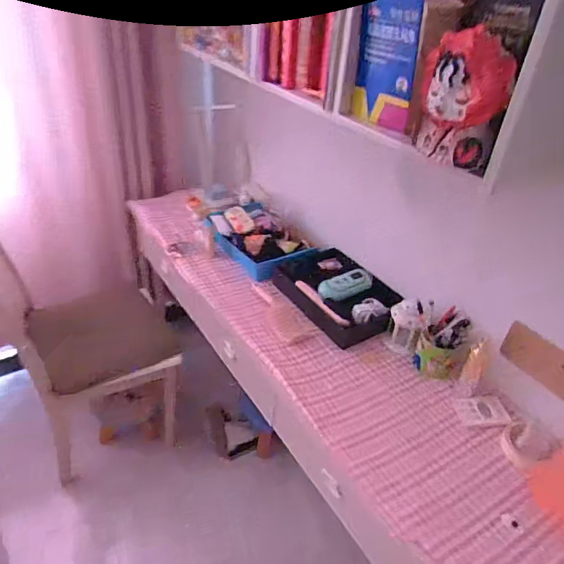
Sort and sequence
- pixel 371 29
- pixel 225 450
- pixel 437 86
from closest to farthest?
pixel 437 86 < pixel 371 29 < pixel 225 450

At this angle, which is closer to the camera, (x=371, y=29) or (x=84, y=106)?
(x=371, y=29)

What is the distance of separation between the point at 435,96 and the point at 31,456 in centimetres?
183.6

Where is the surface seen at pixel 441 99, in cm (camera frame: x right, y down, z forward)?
(24.5, -28.1, 71.3)

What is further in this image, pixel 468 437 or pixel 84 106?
pixel 84 106

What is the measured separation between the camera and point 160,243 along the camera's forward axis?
1.415 meters

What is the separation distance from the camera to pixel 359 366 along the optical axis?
3.516ft

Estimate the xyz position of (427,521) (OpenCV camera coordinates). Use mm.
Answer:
(241, 397, 767)

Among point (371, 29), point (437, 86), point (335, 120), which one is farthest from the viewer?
point (335, 120)

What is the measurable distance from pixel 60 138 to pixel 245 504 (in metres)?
1.458

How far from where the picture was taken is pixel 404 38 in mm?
797

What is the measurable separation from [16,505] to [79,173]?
4.102 feet

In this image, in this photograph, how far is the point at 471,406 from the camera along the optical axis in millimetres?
970

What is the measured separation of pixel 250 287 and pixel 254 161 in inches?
24.10

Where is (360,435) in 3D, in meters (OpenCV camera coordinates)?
(0.153, 0.300, 0.909)

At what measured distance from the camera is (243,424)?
5.619ft

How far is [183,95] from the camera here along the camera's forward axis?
1781 mm

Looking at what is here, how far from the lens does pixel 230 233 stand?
1.386 m

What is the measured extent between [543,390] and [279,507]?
3.438 feet

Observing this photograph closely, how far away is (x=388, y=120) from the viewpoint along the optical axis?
2.876 ft

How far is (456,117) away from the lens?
700mm

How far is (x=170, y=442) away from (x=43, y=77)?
1.312 m

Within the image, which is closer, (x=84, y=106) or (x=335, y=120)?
(x=335, y=120)
